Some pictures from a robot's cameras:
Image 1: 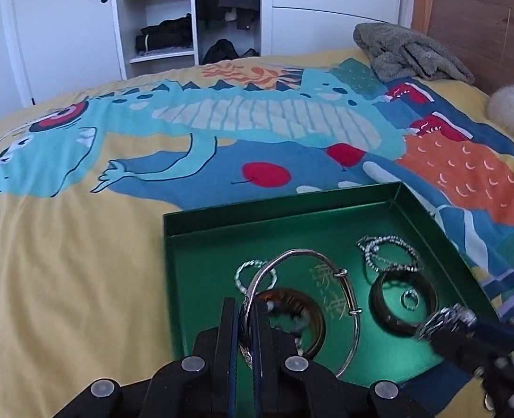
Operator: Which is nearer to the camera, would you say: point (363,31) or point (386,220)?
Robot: Point (386,220)
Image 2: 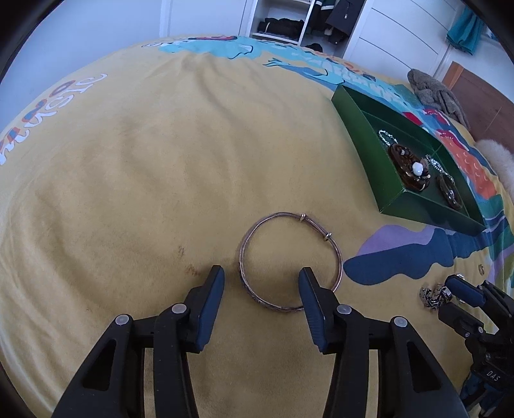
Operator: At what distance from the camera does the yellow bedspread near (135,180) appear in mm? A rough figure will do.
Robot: About 119 mm
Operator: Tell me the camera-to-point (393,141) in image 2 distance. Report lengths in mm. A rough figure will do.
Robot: About 243 mm
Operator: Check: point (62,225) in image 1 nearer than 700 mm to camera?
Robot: Yes
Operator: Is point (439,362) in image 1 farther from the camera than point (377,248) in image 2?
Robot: Yes
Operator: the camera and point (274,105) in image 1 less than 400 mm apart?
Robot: No
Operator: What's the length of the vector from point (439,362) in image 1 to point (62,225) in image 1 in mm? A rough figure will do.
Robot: About 453 mm
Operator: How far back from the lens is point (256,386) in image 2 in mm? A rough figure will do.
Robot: About 77 mm
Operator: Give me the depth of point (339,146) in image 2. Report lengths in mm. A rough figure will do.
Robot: About 190 mm
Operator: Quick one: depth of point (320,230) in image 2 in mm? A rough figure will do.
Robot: About 136 mm
